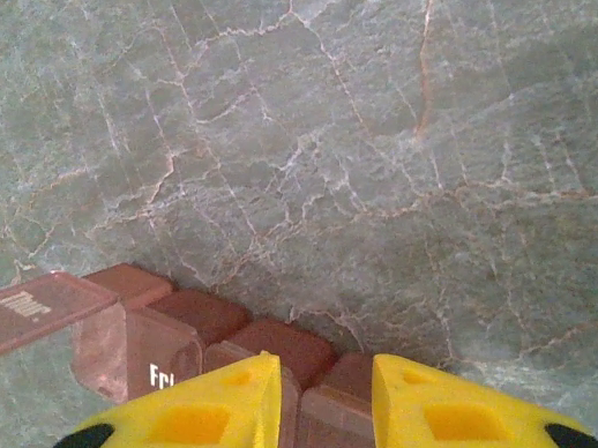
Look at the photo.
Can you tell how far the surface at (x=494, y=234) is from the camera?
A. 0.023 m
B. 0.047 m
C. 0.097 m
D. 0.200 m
C
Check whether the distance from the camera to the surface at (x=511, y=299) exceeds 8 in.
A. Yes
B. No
B
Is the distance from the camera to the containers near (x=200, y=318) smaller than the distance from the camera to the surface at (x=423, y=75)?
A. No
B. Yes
A
